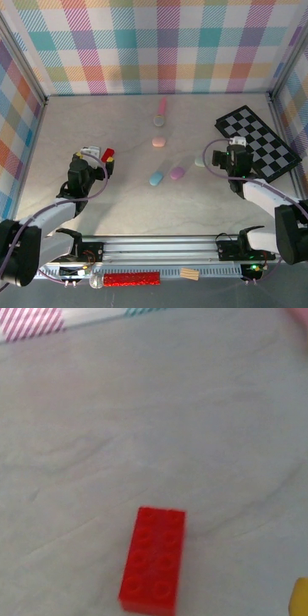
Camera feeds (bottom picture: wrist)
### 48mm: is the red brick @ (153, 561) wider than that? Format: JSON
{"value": false}

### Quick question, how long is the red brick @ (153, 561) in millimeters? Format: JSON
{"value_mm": 64}

